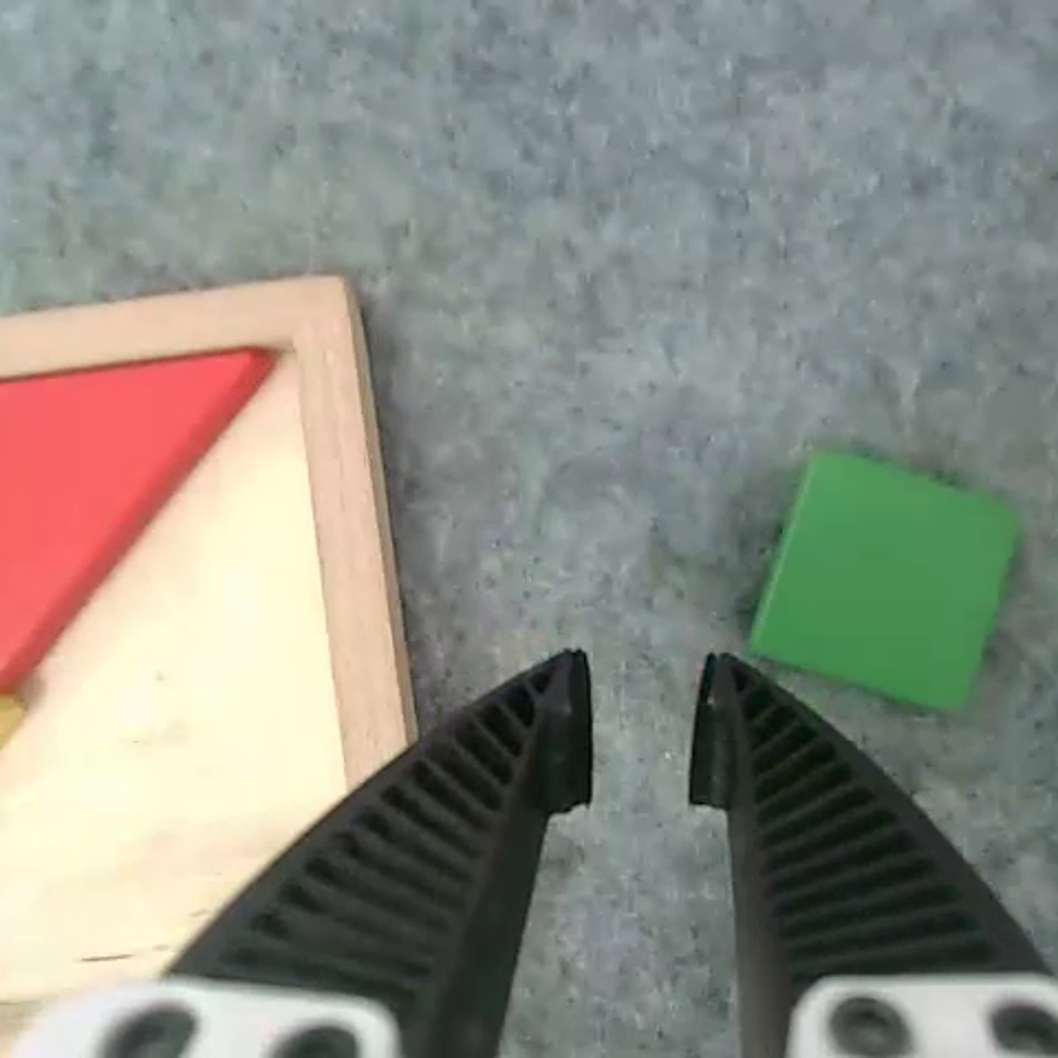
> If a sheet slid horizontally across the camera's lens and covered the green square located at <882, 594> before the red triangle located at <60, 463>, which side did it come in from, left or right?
Right
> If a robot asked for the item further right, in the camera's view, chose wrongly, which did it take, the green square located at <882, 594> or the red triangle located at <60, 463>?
The red triangle
